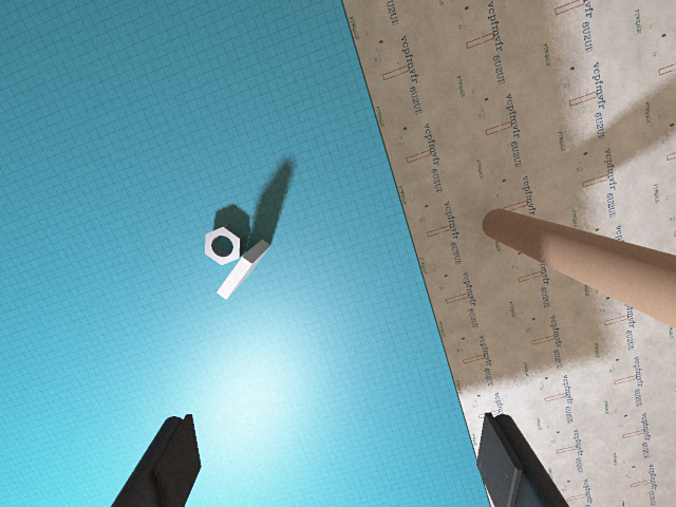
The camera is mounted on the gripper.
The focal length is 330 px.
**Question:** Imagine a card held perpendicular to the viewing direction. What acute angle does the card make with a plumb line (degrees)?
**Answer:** about 75°

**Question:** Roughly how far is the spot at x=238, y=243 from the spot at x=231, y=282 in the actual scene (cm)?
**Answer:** about 6.2 cm

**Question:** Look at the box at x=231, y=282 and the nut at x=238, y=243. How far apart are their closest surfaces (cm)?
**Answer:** about 0.7 cm

